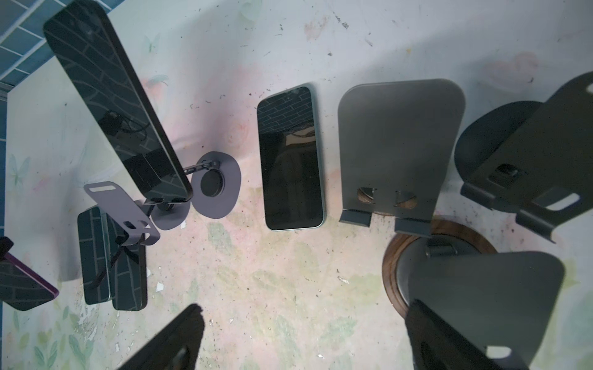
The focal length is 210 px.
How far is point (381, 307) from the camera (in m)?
0.20
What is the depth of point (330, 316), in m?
0.22
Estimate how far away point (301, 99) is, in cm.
23.2
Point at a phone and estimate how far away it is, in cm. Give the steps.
Location: (287, 127)
Endpoints: (285, 91), (296, 229)
Apparent span = sqrt((296 - 285)**2 + (229 - 91)**2) = 138 px
Physical span ~ 14.8 cm
Depth = focal length * physical span / apparent span = 210 * 14.8 / 138 = 22.5 cm
